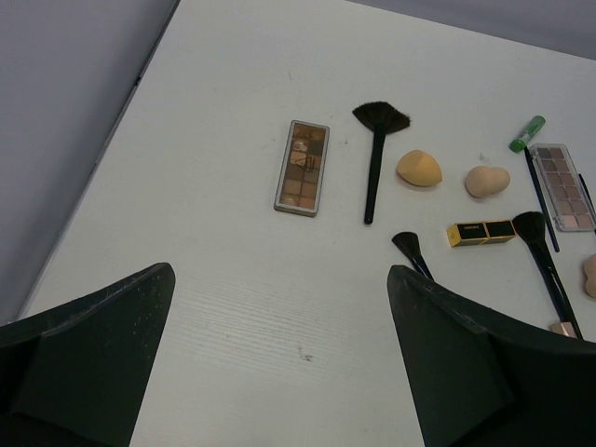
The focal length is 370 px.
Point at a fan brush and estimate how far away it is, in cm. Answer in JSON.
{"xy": [374, 158], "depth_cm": 46.0}
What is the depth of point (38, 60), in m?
0.356
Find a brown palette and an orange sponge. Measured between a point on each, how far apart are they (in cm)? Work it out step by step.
Brown palette: at (303, 167), depth ≈ 44.9 cm
Orange sponge: at (418, 168), depth ≈ 43.3 cm
Gap across the image ≈ 13.8 cm
Depth gap = 44.9 − 43.3 = 1.6 cm
Total distance = √(gap across the image² + depth gap²) = √(13.8² + 1.6²) = 13.9 cm
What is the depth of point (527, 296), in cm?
41.4
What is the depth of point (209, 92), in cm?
48.7
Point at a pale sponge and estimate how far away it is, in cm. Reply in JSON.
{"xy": [486, 182], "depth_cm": 43.7}
